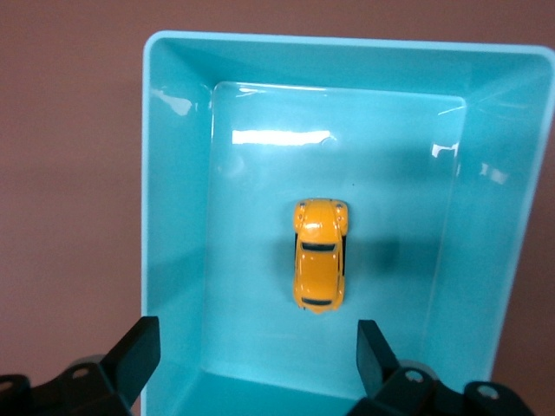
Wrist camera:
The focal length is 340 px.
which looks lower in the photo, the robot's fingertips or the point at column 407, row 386 the point at column 407, row 386
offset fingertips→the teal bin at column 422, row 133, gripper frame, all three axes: right 13.2 centimeters, up 11.8 centimeters and forward 13.3 centimeters
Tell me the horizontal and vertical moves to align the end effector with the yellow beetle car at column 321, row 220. right 4.5 centimeters and up 4.4 centimeters
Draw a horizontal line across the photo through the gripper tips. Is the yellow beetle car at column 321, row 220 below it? no
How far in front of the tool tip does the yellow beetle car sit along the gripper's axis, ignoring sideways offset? 12.7 centimeters
